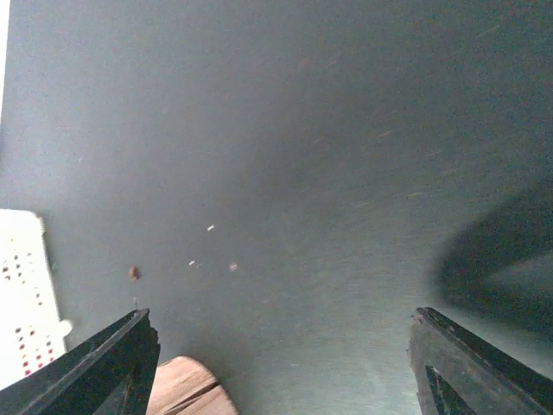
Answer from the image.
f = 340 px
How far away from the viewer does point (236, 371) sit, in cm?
It's roughly 18.2 centimeters from the lens.

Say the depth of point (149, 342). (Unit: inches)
3.5 inches or so.

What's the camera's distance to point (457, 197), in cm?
Estimated at 9.3 centimeters.

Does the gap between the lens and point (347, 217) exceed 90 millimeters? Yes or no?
Yes

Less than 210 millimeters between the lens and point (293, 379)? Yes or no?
Yes

